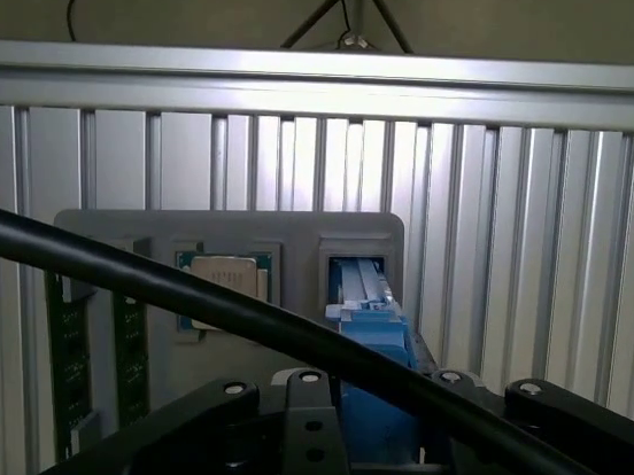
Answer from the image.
Please estimate how far point (46,254) lies from point (70,185). (Unit: inches) Just the number.

9.1

So is point (459,46) further from the camera than 88 in, would you say?

nope

Camera distance of point (223,36) in inches? Just the number.

42.8

What's the z-distance of point (117,46) from the camera in inches? Just the number.

10.4

What's the camera depth reading for point (70,185) in inches? Just the number.

10.8

If I'm looking through this camera, how far away is point (585,137) in inches? Just the number.

10.1

Which has the lower depth value, point (615,212) or point (46,254)?

point (46,254)

For the log: distance between point (585,137) and point (223,36) in inches? Just the number.

39.8

